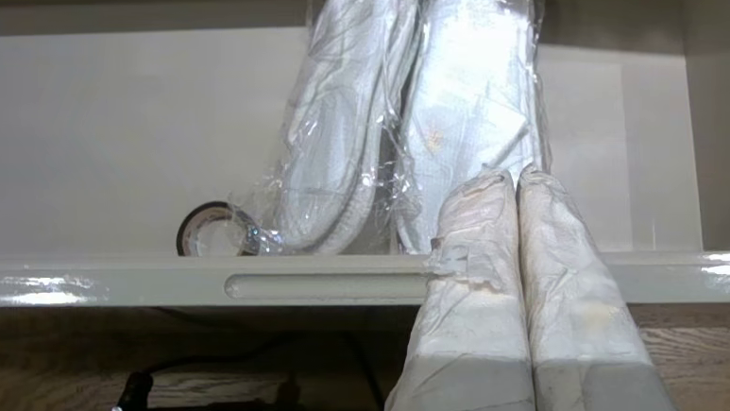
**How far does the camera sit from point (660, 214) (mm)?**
473

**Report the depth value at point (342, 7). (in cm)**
50.7

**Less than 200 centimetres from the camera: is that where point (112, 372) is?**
Yes

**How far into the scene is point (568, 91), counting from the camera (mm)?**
513

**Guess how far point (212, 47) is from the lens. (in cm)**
59.2

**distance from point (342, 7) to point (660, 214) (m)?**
0.311

